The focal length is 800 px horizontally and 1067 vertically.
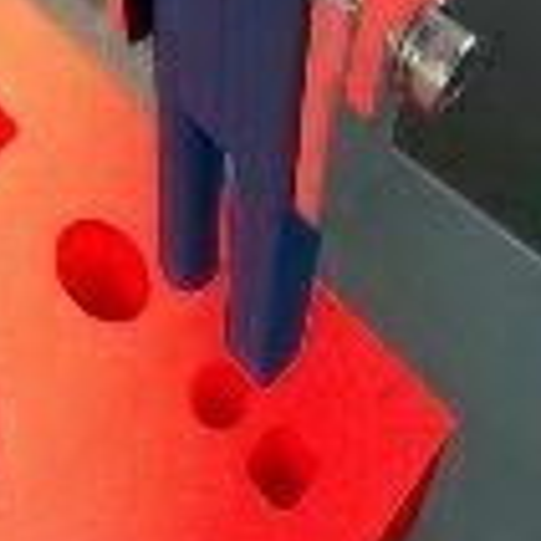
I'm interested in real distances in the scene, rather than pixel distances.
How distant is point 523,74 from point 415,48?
8.77 inches

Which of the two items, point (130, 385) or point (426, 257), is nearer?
point (130, 385)

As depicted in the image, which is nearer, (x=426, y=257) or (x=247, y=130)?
(x=247, y=130)

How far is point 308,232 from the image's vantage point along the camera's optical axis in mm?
157

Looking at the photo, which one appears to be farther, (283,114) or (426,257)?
(426,257)

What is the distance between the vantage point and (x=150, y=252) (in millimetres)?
268

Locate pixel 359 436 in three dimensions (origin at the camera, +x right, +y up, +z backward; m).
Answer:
(0.026, -0.037, -0.245)

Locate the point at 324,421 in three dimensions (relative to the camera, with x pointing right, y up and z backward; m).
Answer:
(0.016, -0.034, -0.246)

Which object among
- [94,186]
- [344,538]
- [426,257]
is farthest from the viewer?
[426,257]

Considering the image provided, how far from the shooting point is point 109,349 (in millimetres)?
250

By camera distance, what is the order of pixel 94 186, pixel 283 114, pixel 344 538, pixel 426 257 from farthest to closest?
pixel 426 257 > pixel 94 186 > pixel 344 538 > pixel 283 114

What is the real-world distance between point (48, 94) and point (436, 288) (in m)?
0.166

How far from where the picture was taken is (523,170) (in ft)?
1.094

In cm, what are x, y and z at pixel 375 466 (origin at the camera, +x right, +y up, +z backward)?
(3.0, -4.3, -24.1)

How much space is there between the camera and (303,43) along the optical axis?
0.398 feet

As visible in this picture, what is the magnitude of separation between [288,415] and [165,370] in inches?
1.55

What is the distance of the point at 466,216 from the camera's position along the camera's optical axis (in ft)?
1.154

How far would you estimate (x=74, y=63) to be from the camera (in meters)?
0.306

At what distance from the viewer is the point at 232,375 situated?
252 mm

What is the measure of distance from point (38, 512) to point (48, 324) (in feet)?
0.160

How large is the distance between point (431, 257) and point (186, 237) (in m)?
0.179

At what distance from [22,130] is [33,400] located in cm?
8.7

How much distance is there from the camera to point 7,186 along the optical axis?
0.277m
